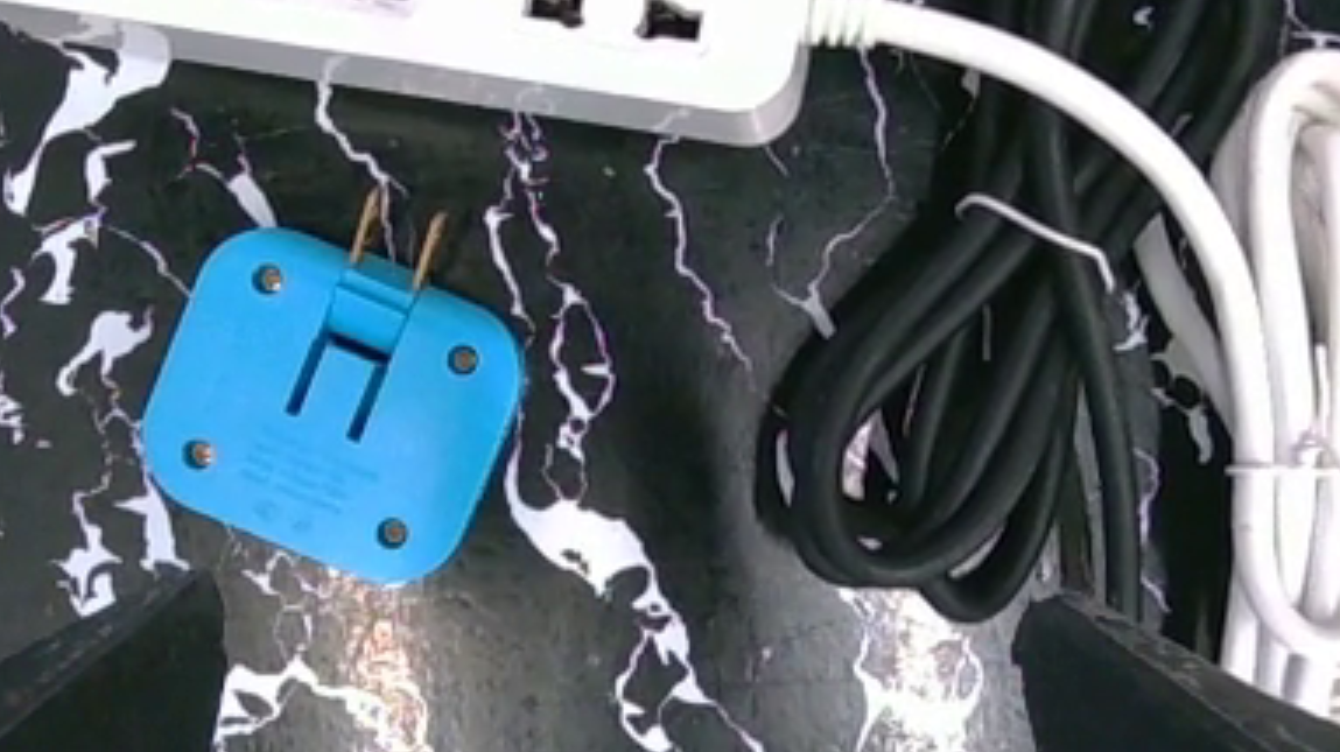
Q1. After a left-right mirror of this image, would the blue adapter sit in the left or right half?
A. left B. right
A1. B.

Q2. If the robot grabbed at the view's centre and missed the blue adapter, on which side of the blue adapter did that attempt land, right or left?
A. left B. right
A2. B.

